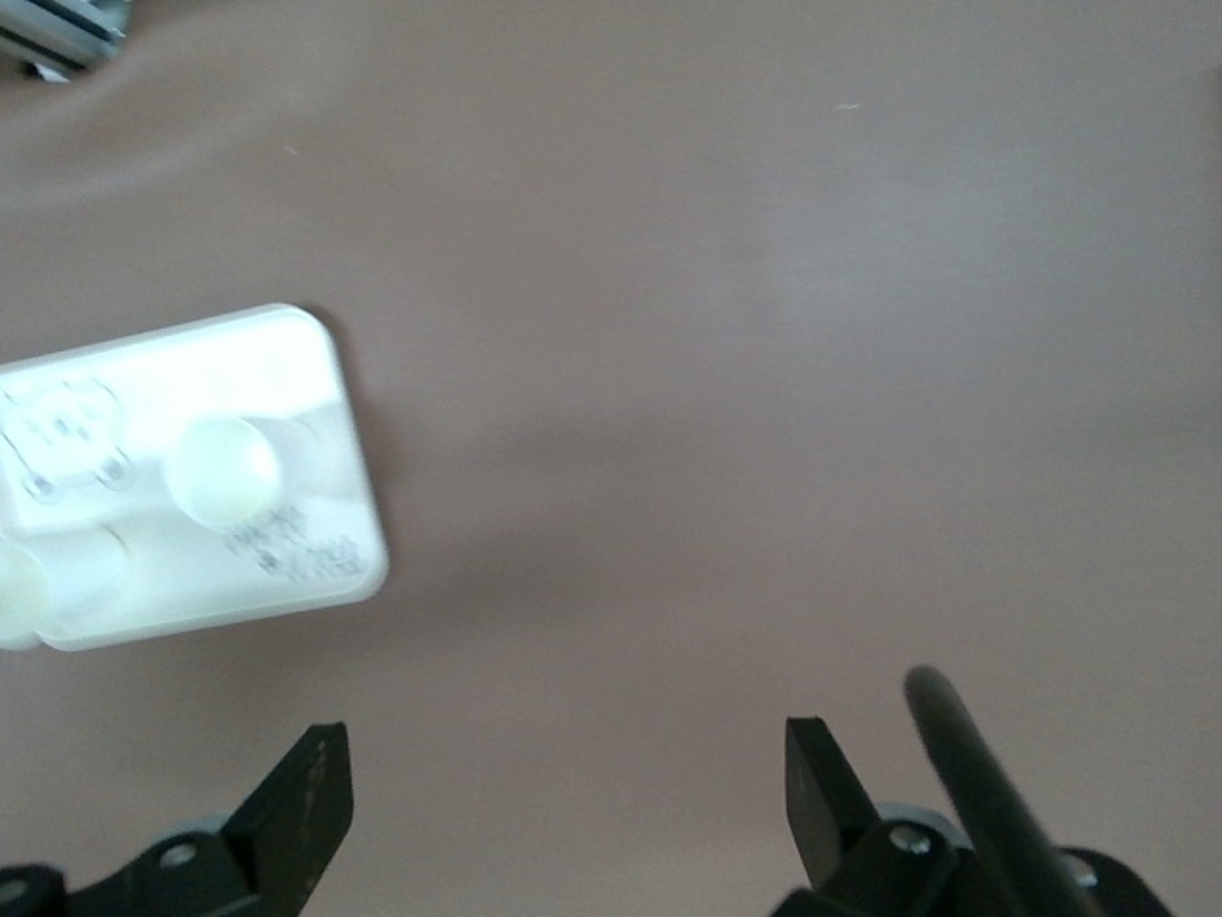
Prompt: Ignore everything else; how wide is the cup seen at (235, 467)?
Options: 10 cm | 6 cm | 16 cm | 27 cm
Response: 10 cm

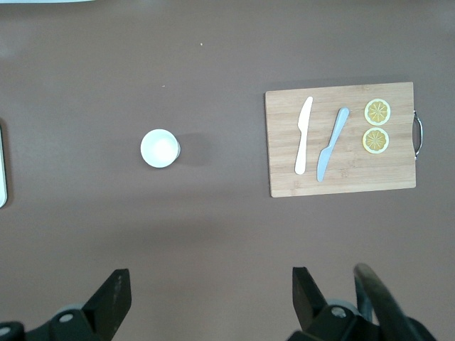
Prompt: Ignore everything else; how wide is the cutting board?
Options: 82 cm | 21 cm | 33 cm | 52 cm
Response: 33 cm

